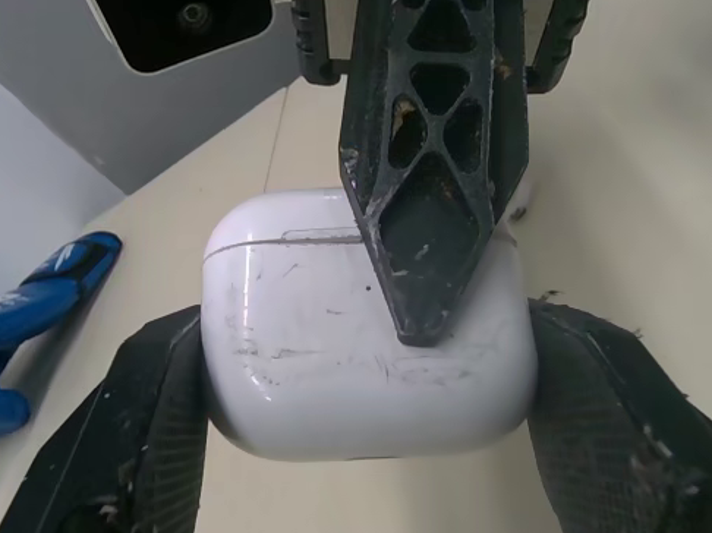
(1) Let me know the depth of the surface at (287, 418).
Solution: ~8.0 cm
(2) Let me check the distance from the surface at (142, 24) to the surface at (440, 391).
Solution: ~11.9 cm
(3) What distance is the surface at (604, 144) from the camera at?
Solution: ~28.9 cm
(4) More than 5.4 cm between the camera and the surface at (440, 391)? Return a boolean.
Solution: true
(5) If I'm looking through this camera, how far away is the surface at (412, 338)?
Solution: ~8.1 cm
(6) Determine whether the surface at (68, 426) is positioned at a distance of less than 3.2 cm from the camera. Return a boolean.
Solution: false
